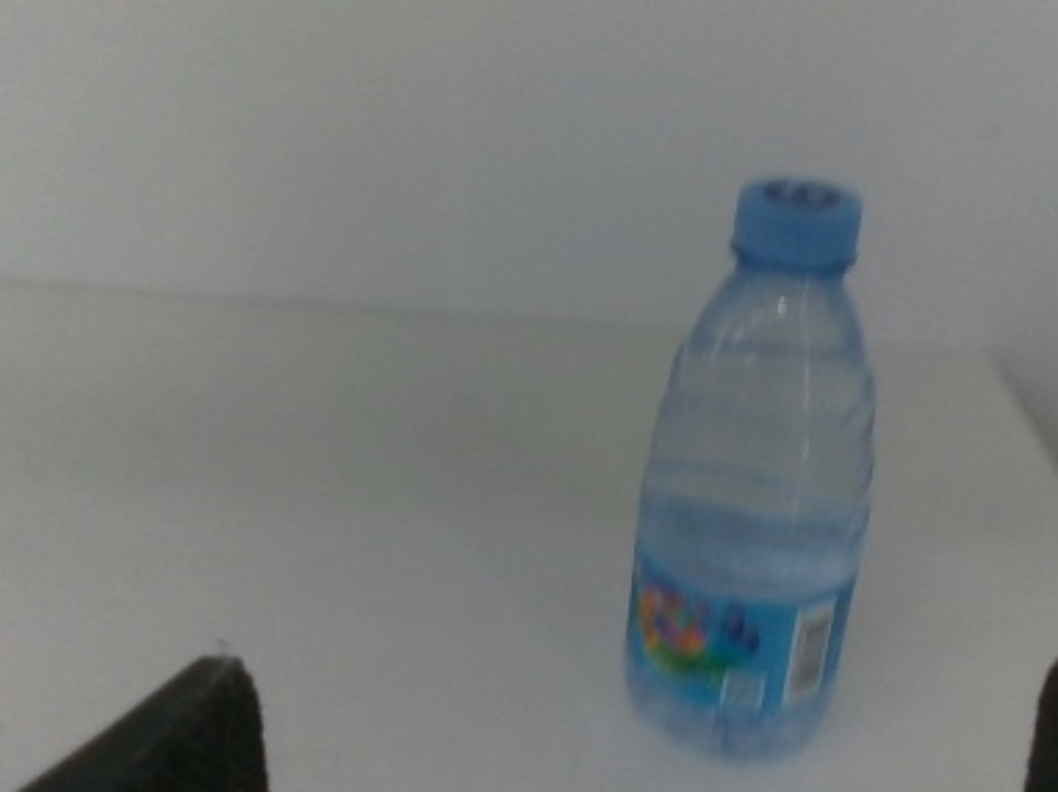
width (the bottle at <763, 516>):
6.1 cm
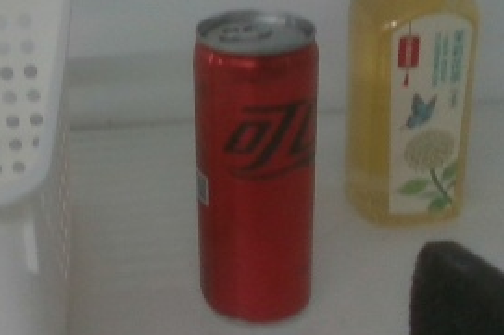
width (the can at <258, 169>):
5.4 cm
